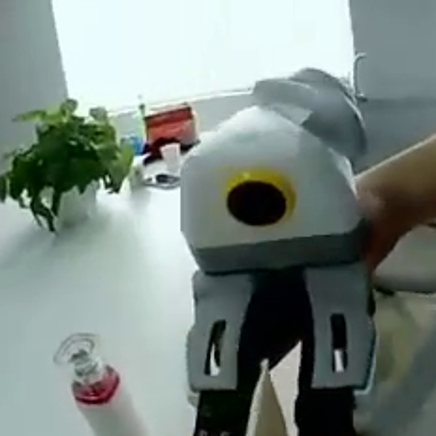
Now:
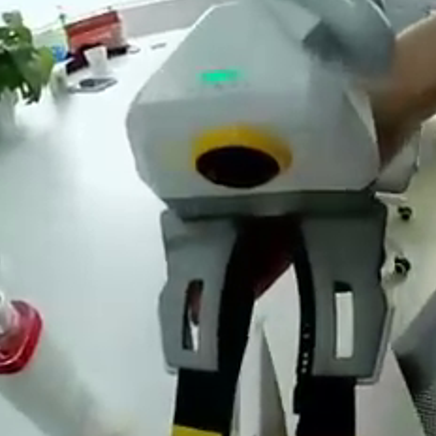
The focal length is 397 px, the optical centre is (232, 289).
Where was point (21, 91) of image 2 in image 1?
[104, 181]
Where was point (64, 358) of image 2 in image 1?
[129, 398]
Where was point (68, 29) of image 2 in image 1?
[147, 120]
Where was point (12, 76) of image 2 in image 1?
[97, 170]
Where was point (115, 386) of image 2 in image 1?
[158, 428]
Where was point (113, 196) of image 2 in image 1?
[174, 292]
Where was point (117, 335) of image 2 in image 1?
[165, 395]
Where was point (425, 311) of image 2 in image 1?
[377, 399]
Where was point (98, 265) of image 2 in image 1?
[157, 345]
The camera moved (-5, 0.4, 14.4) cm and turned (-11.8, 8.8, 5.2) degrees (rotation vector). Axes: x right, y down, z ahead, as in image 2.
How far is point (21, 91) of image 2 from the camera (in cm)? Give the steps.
Match in image 1: (104, 181)
Lens distortion: too large to triangulate
Estimated depth ≈ 77.2 cm
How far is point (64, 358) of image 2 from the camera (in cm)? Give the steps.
Match in image 1: (129, 398)
Lens distortion: too large to triangulate
Estimated depth ≈ 20.6 cm
